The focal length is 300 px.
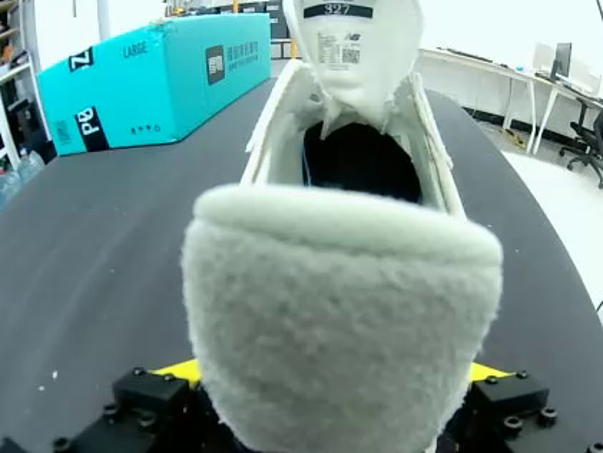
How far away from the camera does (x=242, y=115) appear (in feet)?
1.354

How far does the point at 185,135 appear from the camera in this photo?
359mm

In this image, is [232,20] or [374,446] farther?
[232,20]

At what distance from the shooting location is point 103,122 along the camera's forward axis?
1.115 ft

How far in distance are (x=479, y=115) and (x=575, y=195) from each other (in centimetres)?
146.9

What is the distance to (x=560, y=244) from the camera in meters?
0.189

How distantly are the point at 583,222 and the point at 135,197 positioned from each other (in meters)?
2.322

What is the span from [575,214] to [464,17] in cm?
208.0

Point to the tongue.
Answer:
(337, 9)

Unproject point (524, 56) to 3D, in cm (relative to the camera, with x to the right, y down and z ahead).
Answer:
(222.4, -183.8, 210.2)

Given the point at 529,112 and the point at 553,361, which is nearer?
the point at 553,361

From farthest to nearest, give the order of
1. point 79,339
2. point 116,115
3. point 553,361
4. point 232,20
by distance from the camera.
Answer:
point 232,20 → point 116,115 → point 79,339 → point 553,361

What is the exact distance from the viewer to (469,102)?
2.689 metres

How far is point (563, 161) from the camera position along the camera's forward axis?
2.113 meters

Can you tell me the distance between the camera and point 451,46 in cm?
231.2

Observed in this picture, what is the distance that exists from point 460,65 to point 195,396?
3365 mm

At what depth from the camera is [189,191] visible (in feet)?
0.834

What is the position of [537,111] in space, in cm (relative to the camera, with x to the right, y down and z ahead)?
(241.3, -128.4, 226.6)
